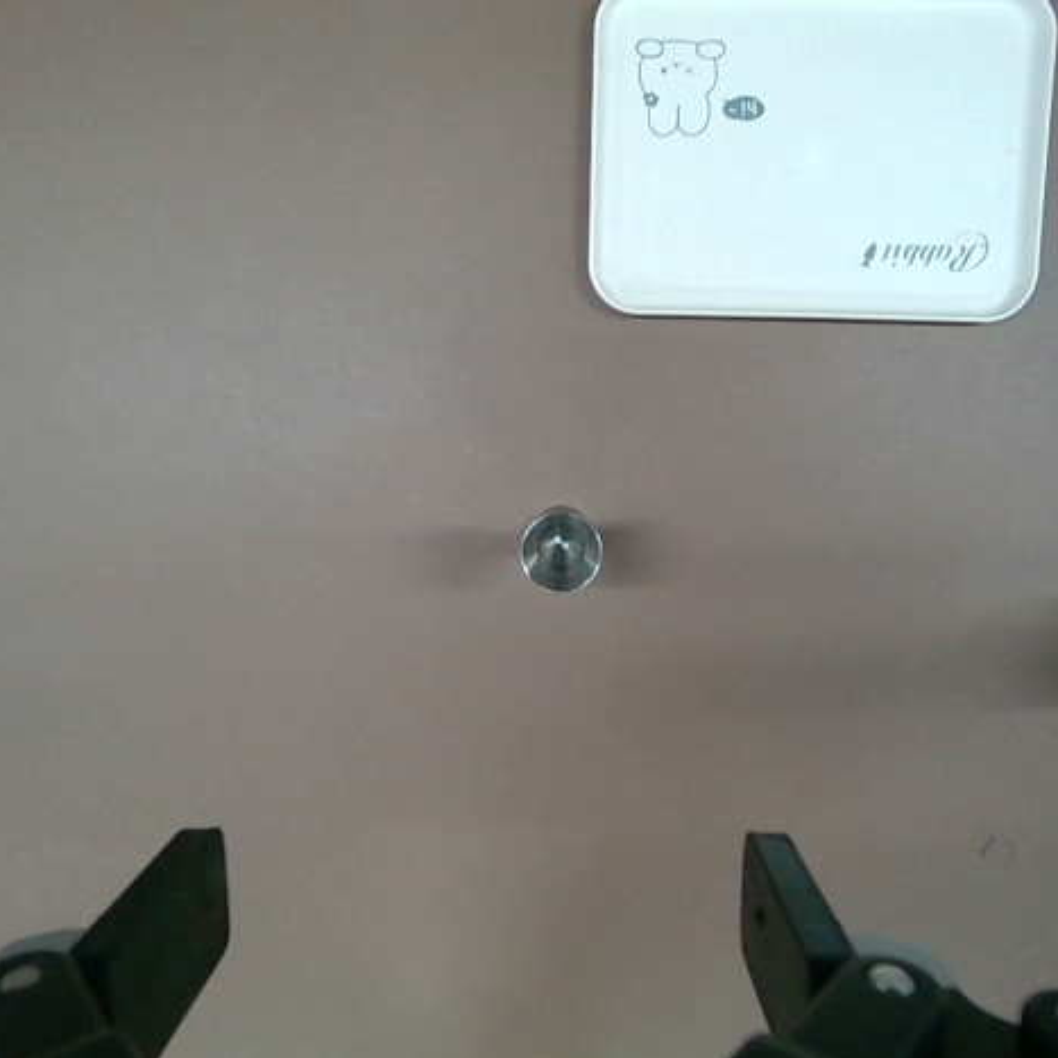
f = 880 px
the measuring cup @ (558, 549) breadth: 6.0 centimeters
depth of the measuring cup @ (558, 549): 61.6 centimeters
